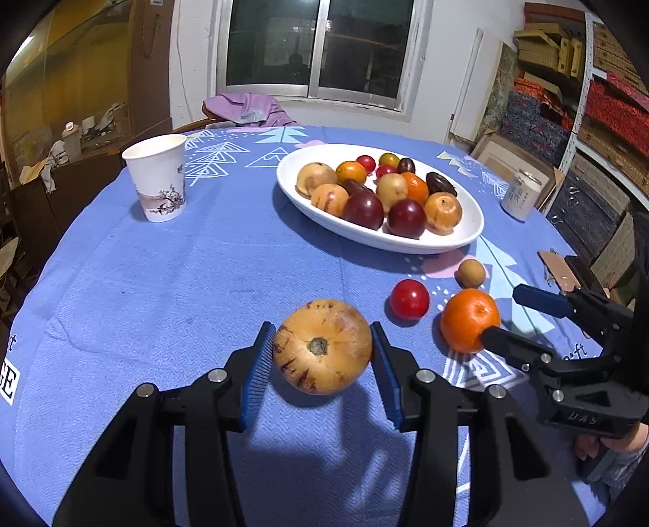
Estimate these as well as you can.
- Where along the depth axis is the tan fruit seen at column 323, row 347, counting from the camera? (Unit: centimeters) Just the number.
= 10.2
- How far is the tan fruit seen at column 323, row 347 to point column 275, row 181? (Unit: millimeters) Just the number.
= 267
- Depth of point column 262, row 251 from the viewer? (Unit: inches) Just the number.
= 8.4
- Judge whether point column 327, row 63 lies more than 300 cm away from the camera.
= nope
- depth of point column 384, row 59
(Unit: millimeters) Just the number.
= 1054
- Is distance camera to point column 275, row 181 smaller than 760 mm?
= yep
